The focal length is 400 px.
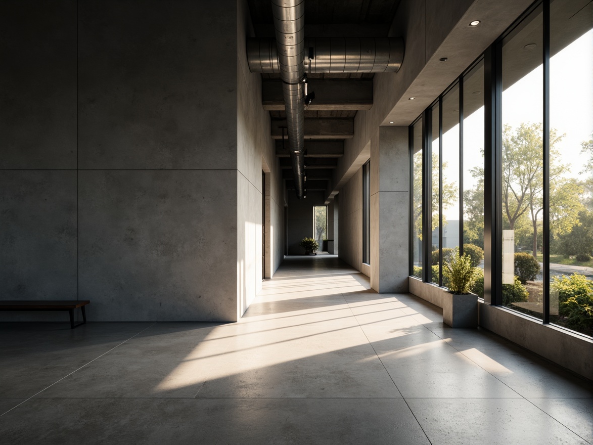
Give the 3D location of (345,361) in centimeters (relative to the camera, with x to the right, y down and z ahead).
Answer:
(49, 138, 395)

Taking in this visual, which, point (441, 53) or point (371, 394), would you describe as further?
point (441, 53)

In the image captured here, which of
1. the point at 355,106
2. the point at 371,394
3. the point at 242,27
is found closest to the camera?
the point at 371,394

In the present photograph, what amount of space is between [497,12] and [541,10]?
0.42 metres

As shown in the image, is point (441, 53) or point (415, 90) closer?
point (441, 53)

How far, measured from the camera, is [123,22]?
19.3ft

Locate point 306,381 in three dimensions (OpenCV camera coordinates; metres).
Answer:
(0.09, 1.35, 3.40)

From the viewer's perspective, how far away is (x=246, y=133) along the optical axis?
680 centimetres

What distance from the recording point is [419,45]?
590 centimetres

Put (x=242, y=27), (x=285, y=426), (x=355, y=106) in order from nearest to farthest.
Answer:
1. (x=285, y=426)
2. (x=242, y=27)
3. (x=355, y=106)

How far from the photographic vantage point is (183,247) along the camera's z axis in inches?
230

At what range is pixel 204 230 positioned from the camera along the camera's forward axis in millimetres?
5833

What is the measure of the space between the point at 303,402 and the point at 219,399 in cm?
63

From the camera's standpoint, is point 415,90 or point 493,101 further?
point 415,90

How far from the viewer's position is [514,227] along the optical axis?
471 centimetres

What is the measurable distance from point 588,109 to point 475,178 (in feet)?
7.10

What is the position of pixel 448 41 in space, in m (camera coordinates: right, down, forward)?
(1.93, -2.30, 5.06)

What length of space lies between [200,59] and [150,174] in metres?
1.85

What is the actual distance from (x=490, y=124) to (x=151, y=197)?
15.8ft

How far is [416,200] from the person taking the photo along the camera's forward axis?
859 centimetres

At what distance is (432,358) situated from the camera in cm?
401

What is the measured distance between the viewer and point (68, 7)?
5.87 m

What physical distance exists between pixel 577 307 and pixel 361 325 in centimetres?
263
